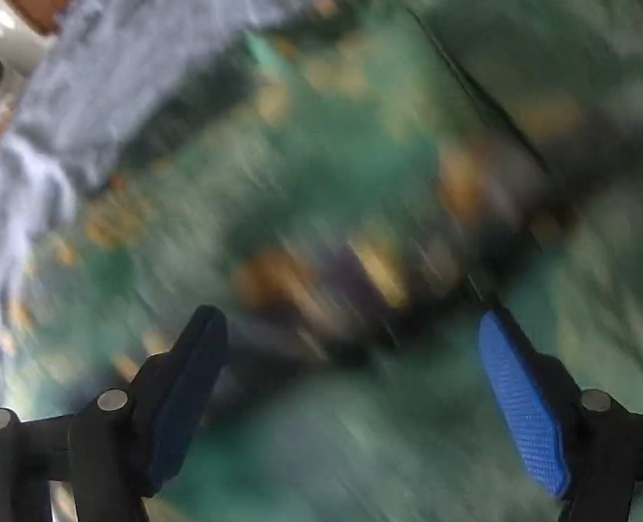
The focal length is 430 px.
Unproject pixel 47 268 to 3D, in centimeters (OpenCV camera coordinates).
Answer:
(-18.1, 1.1, 24.6)

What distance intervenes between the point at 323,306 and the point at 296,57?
0.200m

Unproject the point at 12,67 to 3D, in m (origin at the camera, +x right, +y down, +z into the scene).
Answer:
(-1.527, -0.862, 1.553)

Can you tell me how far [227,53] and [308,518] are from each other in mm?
331

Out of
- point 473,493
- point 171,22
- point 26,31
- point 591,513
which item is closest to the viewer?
point 591,513

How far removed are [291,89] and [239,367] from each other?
0.471 ft

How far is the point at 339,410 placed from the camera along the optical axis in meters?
0.151

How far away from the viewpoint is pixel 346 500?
0.135 m

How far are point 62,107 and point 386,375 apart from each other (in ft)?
2.368

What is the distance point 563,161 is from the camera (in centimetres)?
13.3

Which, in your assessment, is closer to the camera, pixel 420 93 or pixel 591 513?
pixel 591 513

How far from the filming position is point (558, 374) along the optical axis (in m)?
0.080

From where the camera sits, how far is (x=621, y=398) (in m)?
0.106

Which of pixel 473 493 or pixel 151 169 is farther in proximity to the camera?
pixel 151 169

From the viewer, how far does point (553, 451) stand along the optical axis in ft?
0.211

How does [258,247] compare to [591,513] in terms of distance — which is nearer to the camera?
[591,513]

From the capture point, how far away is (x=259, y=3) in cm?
42.7

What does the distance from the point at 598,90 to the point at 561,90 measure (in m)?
0.016

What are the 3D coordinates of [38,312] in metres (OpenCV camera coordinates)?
(-0.171, 0.036, 0.221)

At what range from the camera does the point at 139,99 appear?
17.53 inches

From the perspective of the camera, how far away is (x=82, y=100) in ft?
1.877

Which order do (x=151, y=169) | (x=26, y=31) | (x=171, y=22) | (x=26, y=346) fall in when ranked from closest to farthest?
1. (x=26, y=346)
2. (x=151, y=169)
3. (x=171, y=22)
4. (x=26, y=31)

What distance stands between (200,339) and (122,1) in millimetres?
1102
